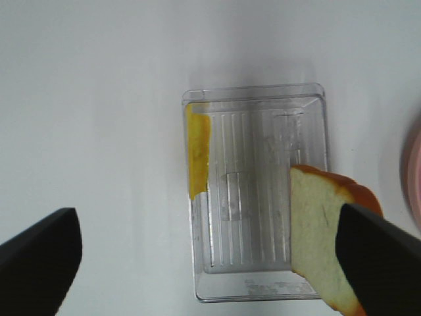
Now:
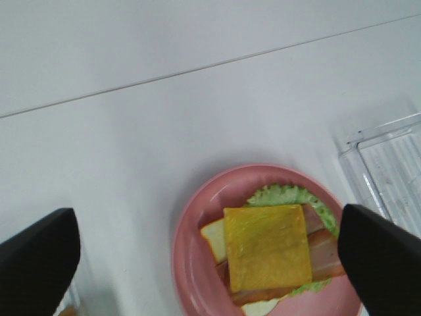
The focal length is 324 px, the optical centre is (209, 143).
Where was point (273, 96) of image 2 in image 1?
out of view
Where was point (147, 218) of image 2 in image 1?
[387, 106]
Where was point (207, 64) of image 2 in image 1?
out of view
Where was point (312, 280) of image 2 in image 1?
out of view
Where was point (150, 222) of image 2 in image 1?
[388, 111]
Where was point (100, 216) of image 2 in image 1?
[341, 91]
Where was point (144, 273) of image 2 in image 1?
[370, 157]
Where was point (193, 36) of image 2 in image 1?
out of view
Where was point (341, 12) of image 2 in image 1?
out of view
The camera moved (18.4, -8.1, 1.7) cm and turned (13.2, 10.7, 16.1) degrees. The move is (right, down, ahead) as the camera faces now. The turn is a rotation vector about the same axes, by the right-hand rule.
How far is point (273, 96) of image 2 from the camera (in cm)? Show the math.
Same point in image 1: out of view, so can't triangulate
Estimated depth ≈ 42.7 cm
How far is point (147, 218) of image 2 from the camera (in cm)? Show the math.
Same point in image 1: (387, 106)
Lens distortion: small
With the camera's turn undone = (387, 106) rotated by (-13.2, -10.7, -16.1) degrees = (308, 144)
Disparity in x = 308 - 147 = 161 px
Pixels from centre = 308 - 209 = 99 px
Depth = (focal length × move right - pixels from centre × move ahead) / disparity = (324 × 18.4 - 99 × 1.7) / 161 = (5961.6 - 168.3) / 161 = 5793.3 / 161 = 36.0 cm
